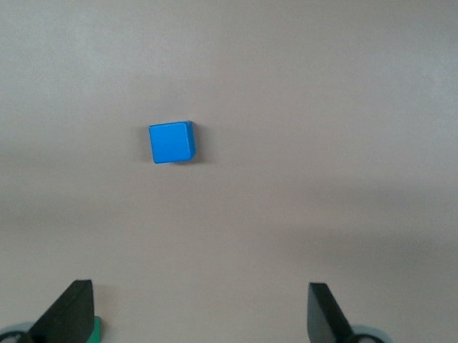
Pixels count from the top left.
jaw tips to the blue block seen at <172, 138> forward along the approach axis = 30cm
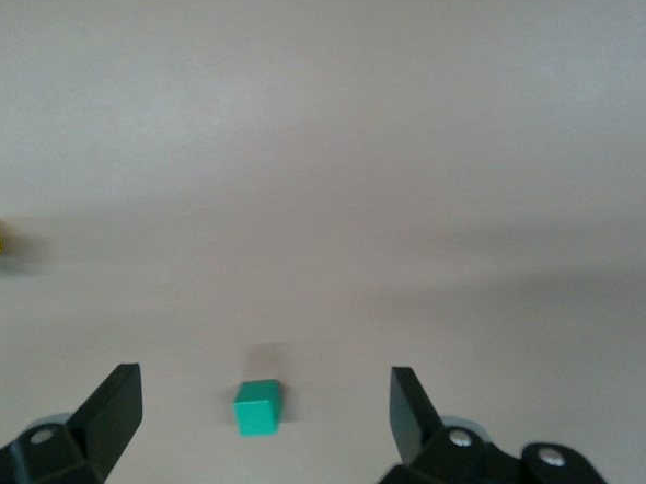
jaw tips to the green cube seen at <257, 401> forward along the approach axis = 34cm
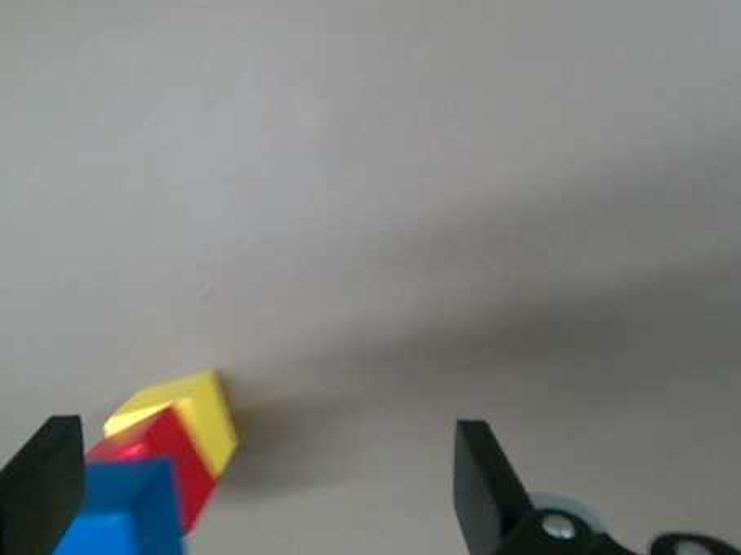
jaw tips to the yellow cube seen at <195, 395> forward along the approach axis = 17cm
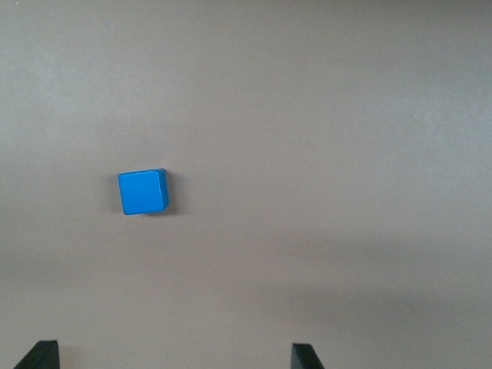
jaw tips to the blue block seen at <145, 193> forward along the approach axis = 30cm
